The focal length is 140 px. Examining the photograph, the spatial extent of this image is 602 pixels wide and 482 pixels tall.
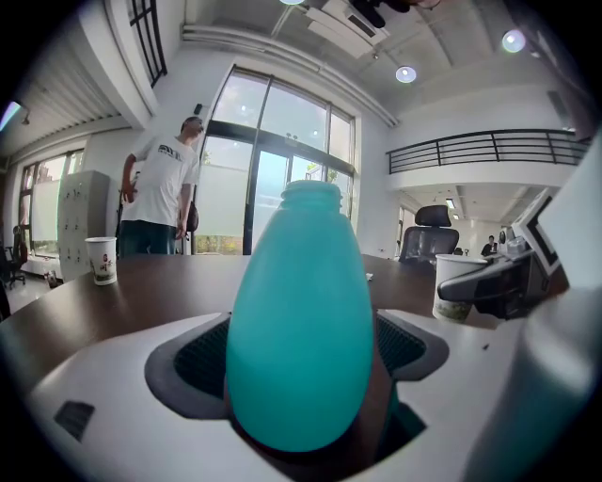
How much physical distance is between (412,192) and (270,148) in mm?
4205

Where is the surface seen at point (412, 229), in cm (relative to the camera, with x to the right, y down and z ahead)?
(98.7, -12.0, 110.7)

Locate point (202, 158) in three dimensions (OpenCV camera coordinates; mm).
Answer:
(-1724, -1428, 1906)

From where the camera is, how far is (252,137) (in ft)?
7.197

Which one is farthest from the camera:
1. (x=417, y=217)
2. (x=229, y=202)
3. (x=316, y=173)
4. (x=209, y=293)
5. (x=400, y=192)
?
(x=400, y=192)

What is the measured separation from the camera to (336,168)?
3098 millimetres

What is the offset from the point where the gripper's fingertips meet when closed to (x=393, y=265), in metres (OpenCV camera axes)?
(0.418, 0.059, 0.496)

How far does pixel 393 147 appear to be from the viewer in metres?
3.336

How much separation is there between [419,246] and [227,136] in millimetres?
3185

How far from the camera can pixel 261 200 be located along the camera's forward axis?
2.502 meters

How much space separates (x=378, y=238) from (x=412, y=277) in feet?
12.117

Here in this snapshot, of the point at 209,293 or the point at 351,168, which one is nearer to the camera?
the point at 209,293

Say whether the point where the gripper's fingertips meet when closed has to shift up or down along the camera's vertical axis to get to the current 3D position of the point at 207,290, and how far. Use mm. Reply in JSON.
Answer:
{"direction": "down", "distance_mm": 40}

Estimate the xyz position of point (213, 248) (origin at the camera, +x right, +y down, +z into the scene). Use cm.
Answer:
(-156.9, 10.0, 223.3)

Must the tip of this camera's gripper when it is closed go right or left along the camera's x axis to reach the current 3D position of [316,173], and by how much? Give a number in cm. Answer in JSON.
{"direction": "right", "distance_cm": 28.1}

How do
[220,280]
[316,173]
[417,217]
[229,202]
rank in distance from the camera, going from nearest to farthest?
[220,280] → [417,217] → [229,202] → [316,173]

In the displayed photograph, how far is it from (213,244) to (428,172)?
4921 millimetres

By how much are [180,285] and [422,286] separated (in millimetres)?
622

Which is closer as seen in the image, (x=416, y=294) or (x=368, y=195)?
(x=416, y=294)

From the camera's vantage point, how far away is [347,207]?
3.468m

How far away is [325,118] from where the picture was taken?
9.295 feet

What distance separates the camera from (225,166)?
211.5cm

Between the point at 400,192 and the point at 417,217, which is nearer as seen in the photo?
the point at 417,217

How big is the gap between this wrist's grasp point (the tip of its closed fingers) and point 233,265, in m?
0.374

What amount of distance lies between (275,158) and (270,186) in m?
0.586

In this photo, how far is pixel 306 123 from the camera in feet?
8.646

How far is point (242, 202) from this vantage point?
2351mm
